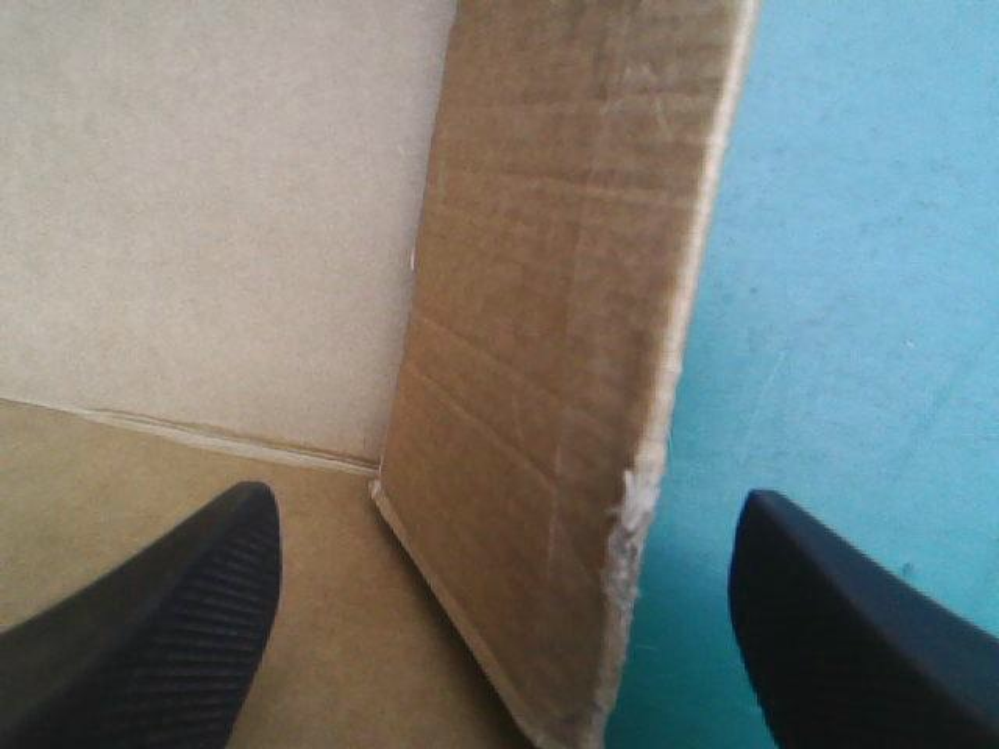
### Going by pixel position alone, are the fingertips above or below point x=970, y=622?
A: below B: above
B

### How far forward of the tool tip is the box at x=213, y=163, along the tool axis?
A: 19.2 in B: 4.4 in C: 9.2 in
B

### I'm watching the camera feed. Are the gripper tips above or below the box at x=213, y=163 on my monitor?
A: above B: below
B

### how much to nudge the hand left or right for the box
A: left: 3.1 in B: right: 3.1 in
A

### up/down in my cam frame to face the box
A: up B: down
A

